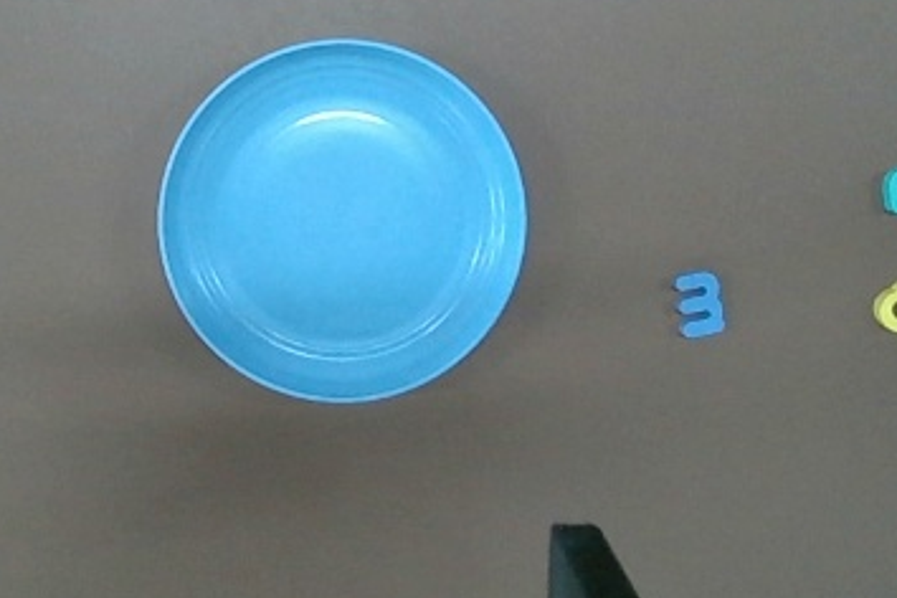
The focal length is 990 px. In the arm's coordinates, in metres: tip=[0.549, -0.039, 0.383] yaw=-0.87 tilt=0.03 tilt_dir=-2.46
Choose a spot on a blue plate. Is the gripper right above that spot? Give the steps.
Blue plate: at (343, 196)
Where the gripper would land: (307, 205)
Error right in the picture ≈ 0.020 m
Error up in the picture ≈ 0.005 m
Picture right, in the arm's axes = (cos(yaw), sin(yaw)) = (cos(-0.87), sin(-0.87)) = (0.645, -0.764)
Picture up, in the arm's axes = (-sin(yaw), cos(yaw)) = (0.764, 0.645)
Move = error right × picture right + error up × picture up = 0.020 × (0.645, -0.764) + 0.005 × (0.764, 0.645) = (0.017, -0.012) m
Target = tip + move = (0.549, -0.039) + (0.017, -0.012) = (0.566, -0.051) m
Length of the move = √(0.017² + (-0.012)²) = 0.021 m
Lined up (within 0.02 m)? 0.021 ≥ 0.02, so no
